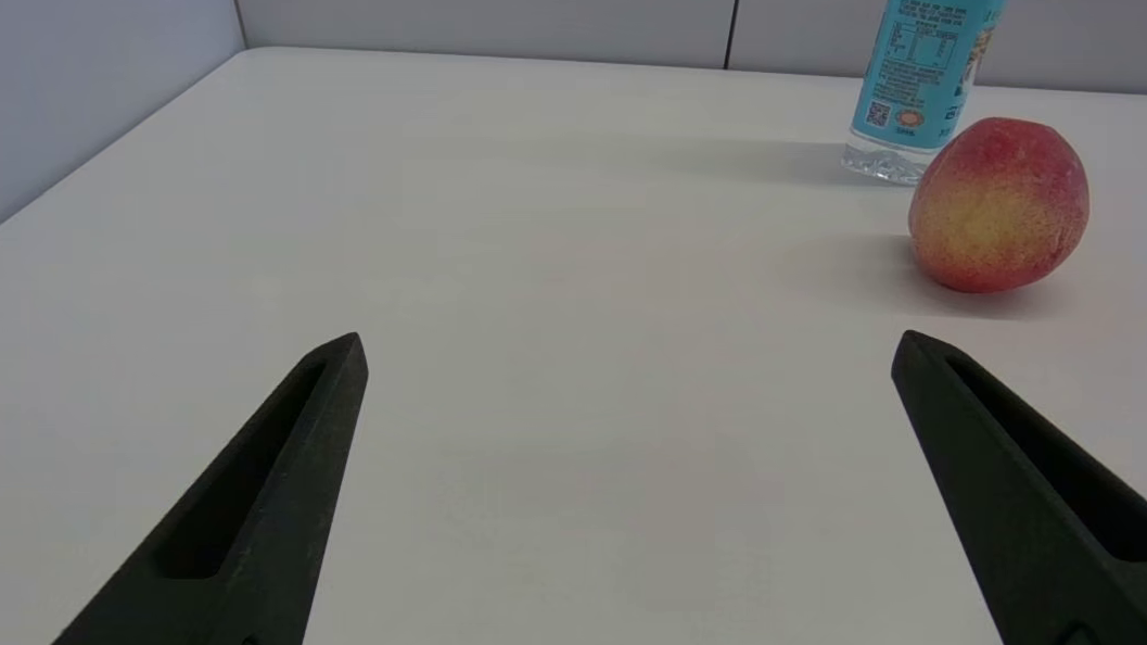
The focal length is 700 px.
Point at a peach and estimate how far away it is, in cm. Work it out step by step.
Pixel: (997, 212)
Endpoints: (940, 152), (1056, 267)
Size in pixels = sqrt((1056 - 940)^2 + (267 - 152)^2) = 163 px
Real size: about 7.2 cm
Distance from the camera = focal length * real size / size in pixels = 700 * 7.2 / 163 = 30.9 cm
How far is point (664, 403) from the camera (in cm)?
26.5
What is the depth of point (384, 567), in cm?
20.6
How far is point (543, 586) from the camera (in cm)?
20.3
